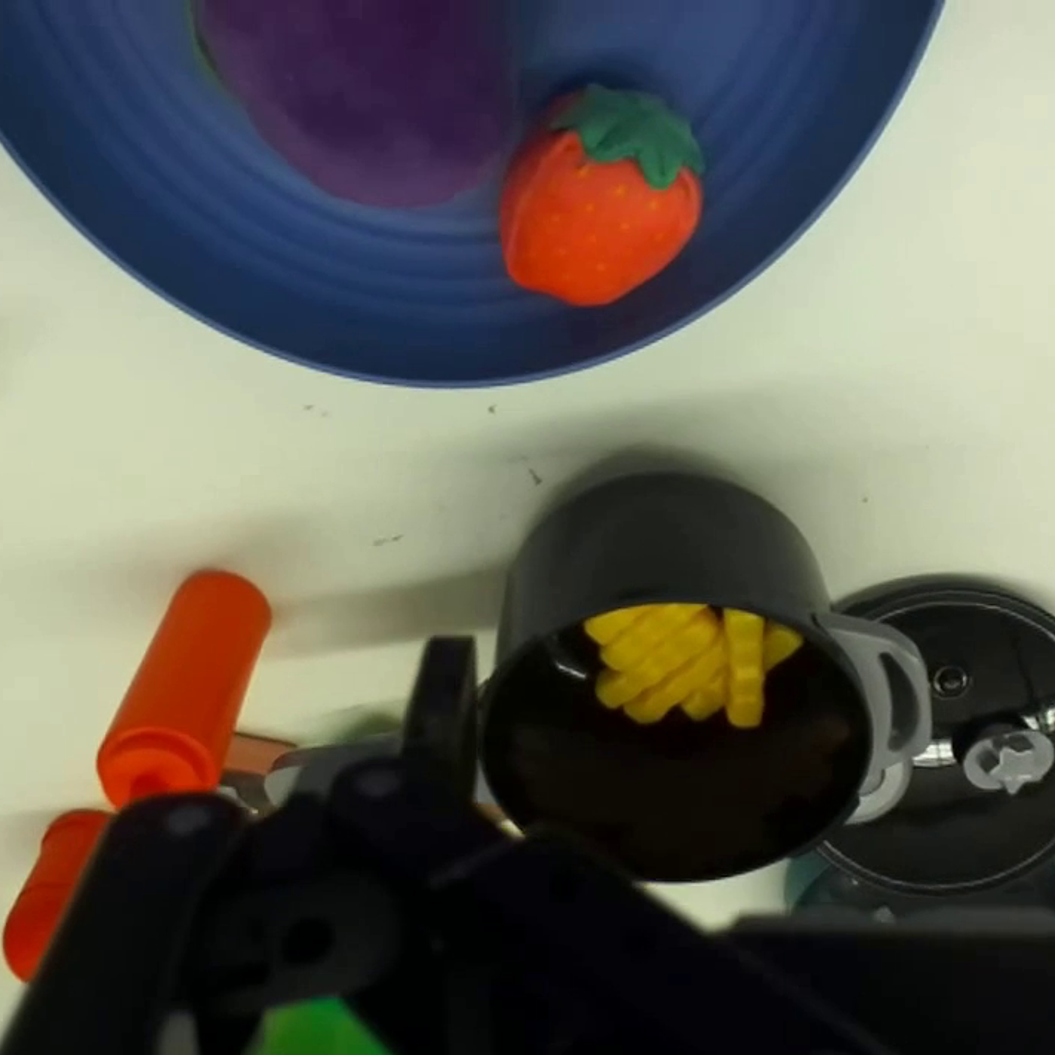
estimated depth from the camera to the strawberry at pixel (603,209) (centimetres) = 26.8
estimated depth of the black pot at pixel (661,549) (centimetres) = 30.8
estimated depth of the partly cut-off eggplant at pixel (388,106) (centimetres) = 29.9
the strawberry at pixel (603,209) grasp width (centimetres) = 4.7
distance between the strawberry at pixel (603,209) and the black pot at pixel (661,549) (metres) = 0.095
